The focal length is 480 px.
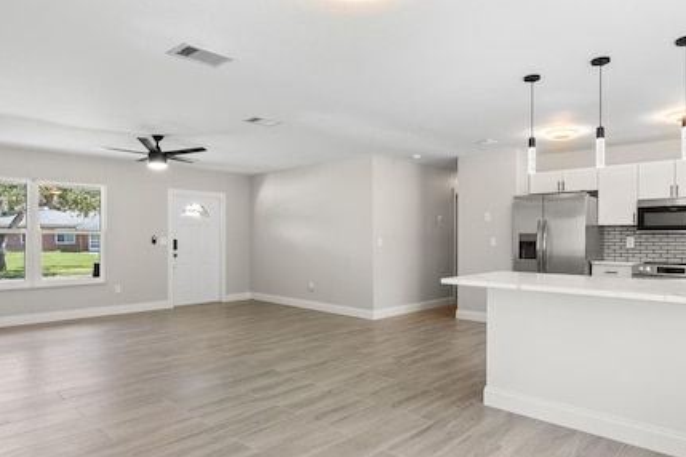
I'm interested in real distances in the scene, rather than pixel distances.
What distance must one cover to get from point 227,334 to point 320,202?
2.79 metres

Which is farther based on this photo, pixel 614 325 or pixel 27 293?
pixel 27 293

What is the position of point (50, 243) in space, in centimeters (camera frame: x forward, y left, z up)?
(739, 425, -23)

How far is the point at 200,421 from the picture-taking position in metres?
3.36

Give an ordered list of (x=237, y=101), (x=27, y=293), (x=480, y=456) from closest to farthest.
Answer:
(x=480, y=456) < (x=237, y=101) < (x=27, y=293)

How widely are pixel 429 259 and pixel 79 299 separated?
18.1ft

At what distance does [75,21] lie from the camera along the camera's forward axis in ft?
9.48

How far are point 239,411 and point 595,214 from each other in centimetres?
479

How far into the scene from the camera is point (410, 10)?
258 centimetres

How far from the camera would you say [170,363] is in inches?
192

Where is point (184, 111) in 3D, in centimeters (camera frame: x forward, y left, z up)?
(484, 152, 114)

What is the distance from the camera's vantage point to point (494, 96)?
409 cm

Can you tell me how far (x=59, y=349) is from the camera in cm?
557

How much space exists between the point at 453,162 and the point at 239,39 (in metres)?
5.44

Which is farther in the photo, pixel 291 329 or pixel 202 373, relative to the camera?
pixel 291 329

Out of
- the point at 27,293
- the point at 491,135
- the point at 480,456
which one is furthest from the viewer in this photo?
the point at 27,293

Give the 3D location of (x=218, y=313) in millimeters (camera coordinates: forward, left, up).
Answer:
(7813, 1963, -1374)

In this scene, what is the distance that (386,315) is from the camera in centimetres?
725

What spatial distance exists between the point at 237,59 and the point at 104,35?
2.61ft

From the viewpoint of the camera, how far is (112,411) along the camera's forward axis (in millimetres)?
3596

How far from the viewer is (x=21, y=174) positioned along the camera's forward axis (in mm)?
7115

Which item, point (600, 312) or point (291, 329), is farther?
point (291, 329)

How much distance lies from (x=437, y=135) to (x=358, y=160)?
1.96m
